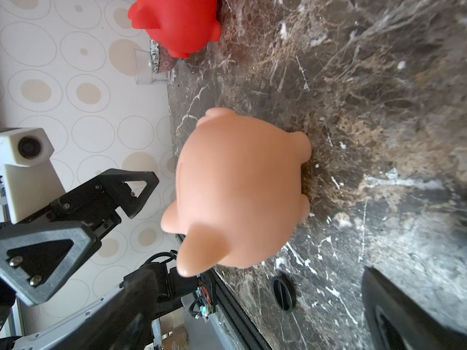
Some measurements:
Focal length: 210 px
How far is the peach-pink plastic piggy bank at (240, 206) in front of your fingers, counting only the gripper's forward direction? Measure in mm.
Along the gripper's pointing direction, the peach-pink plastic piggy bank at (240, 206) lies ahead of the fingertips by 46 mm.

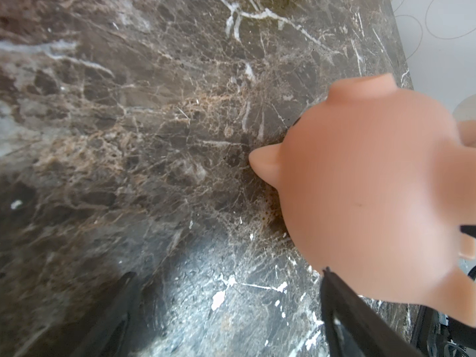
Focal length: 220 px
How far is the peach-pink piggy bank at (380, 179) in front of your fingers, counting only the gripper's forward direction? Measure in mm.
Along the gripper's pointing direction, the peach-pink piggy bank at (380, 179) lies ahead of the fingertips by 21 mm.

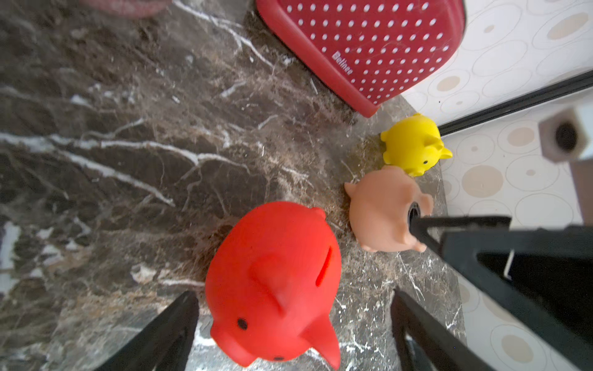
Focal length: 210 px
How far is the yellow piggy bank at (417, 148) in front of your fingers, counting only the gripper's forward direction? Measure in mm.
Along the gripper's pointing direction, the yellow piggy bank at (417, 148) lies ahead of the fingertips by 332 mm.

